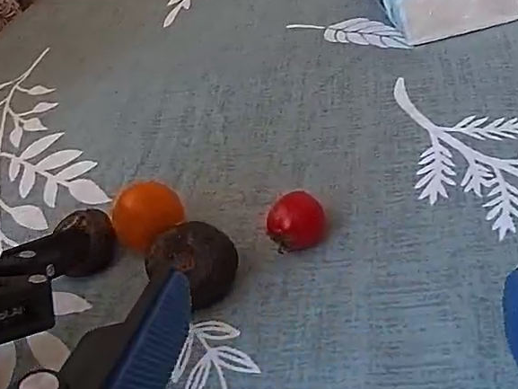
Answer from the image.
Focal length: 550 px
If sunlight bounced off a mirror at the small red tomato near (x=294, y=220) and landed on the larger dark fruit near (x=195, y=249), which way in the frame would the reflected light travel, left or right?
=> Left.
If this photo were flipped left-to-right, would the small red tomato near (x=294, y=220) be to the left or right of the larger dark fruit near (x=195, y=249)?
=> Left.
